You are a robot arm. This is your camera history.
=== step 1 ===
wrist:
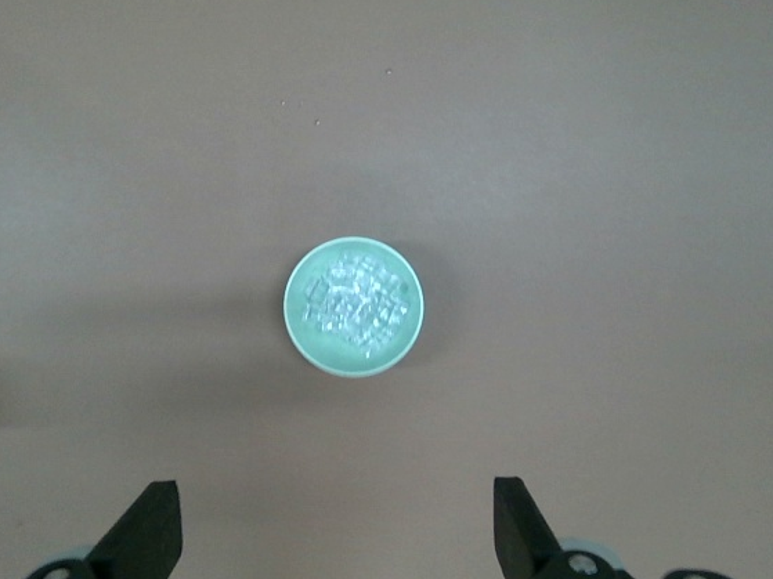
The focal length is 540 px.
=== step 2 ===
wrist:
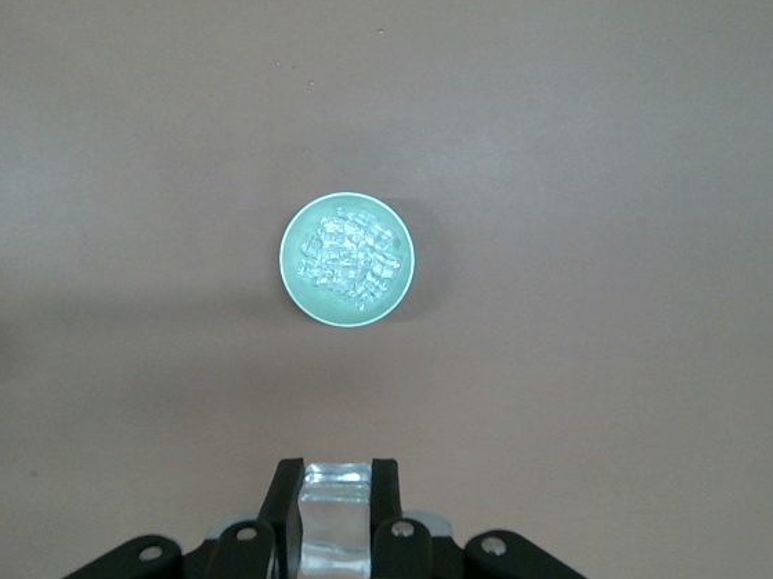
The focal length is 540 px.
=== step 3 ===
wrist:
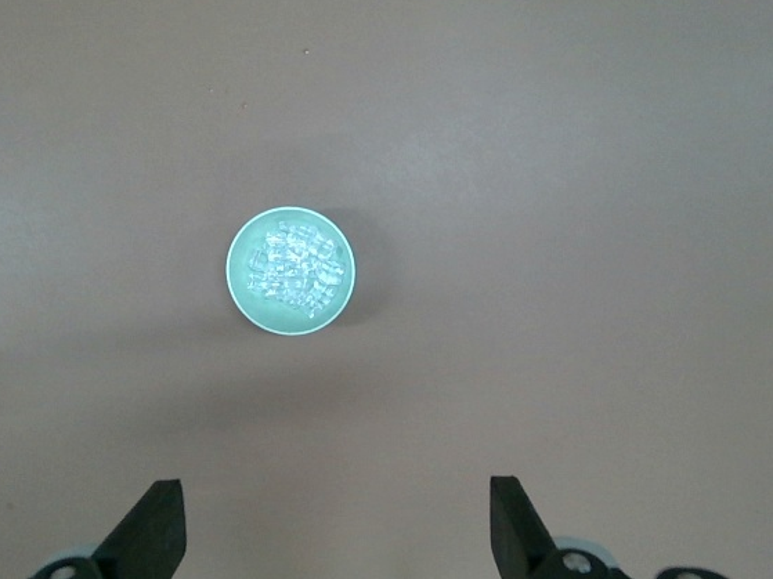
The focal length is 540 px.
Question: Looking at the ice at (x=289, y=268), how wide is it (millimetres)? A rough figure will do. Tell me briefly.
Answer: My estimate is 96 millimeters.

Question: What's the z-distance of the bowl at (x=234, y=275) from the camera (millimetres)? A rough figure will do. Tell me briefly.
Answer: That's 573 millimeters.

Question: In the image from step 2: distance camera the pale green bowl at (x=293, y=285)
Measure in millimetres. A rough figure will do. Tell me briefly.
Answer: Depth: 555 millimeters.

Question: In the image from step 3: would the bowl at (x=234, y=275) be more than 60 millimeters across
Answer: yes

